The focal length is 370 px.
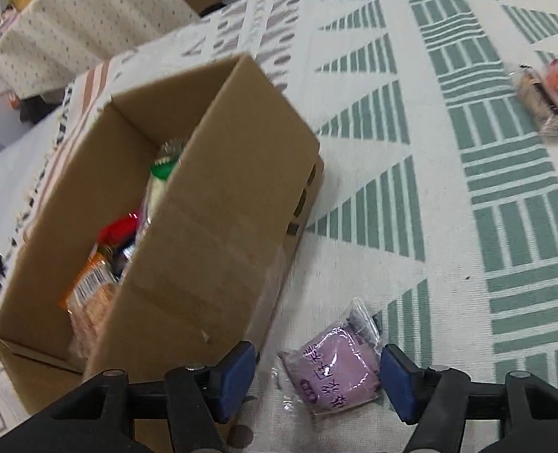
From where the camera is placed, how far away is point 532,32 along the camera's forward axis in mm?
221

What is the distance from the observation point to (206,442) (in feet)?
0.194

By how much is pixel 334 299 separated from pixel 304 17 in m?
0.336

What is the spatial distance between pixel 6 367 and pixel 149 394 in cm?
15.0

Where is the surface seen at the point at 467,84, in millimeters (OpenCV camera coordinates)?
(130, -104, 228)

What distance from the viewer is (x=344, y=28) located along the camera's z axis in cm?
33.5

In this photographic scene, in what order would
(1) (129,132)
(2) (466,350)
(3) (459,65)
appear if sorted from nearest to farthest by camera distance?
(2) (466,350) → (3) (459,65) → (1) (129,132)

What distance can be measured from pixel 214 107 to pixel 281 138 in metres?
0.044

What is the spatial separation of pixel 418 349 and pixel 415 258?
0.156 feet

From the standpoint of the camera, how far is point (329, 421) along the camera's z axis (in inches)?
6.43

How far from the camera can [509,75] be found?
0.214 m

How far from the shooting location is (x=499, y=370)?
0.136 meters

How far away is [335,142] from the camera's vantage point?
10.08 inches

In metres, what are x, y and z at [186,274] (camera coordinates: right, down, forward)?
(-0.038, 0.019, 0.147)

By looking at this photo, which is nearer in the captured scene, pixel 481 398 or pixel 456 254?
pixel 481 398

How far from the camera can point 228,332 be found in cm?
16.8

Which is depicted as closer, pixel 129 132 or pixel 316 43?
pixel 129 132

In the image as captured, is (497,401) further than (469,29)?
No

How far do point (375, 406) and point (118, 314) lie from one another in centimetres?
12.0

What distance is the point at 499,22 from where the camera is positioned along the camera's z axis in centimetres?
24.3

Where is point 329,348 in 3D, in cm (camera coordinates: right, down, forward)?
(1.9, 4.6, 13.7)

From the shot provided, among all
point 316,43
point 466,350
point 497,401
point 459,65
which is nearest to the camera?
point 497,401

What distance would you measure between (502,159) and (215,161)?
0.521 ft
